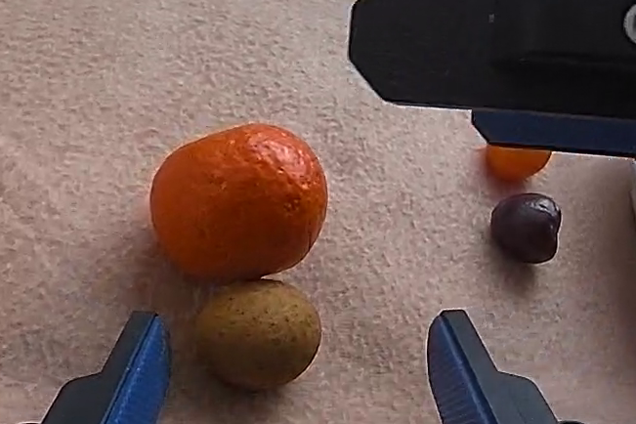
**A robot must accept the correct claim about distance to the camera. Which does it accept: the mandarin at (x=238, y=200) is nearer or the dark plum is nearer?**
the mandarin is nearer

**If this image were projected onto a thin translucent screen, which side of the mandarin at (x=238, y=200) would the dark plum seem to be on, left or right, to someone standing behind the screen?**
left

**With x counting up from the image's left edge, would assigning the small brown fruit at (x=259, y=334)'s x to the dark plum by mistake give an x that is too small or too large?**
too small

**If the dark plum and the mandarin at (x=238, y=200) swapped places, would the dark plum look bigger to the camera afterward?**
yes

